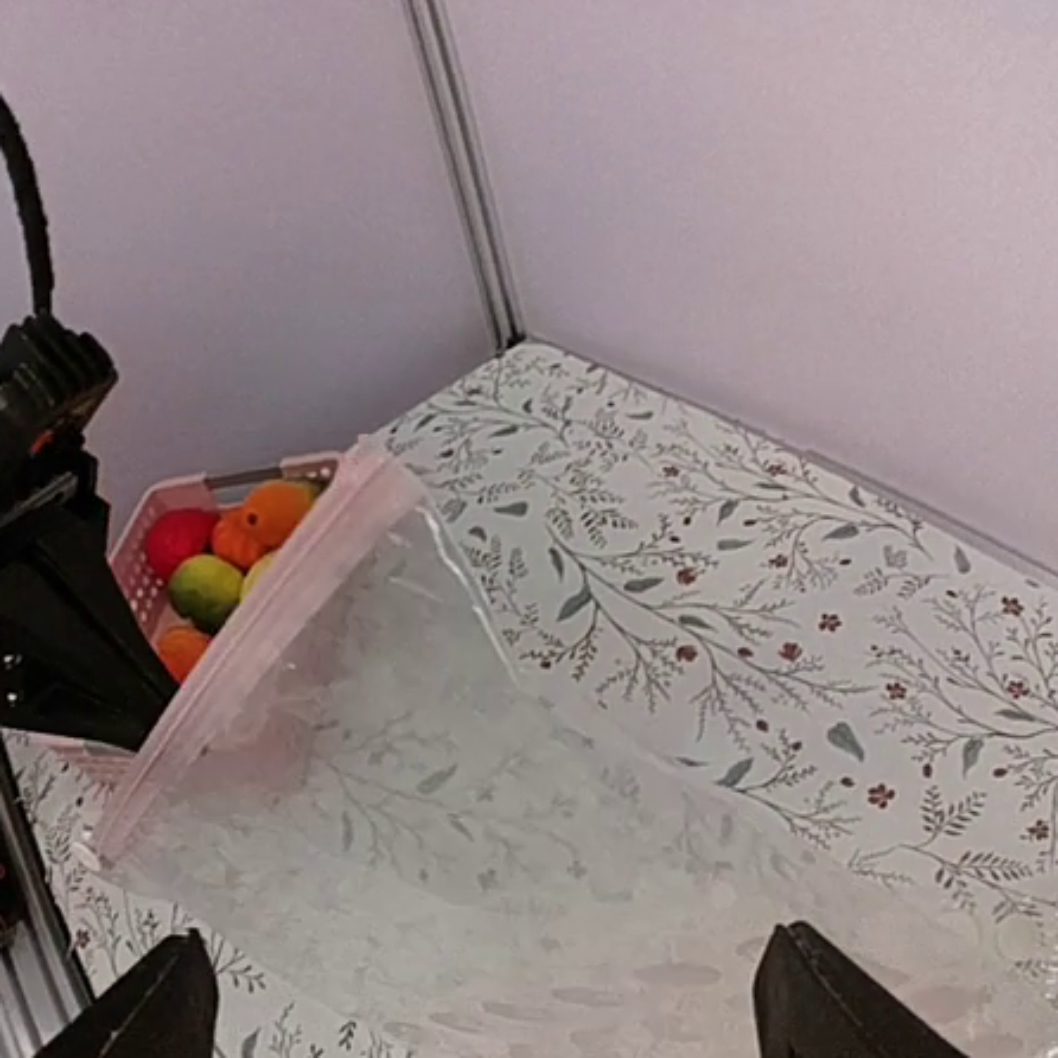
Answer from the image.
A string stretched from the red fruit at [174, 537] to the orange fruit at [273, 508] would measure 5.4 inches.
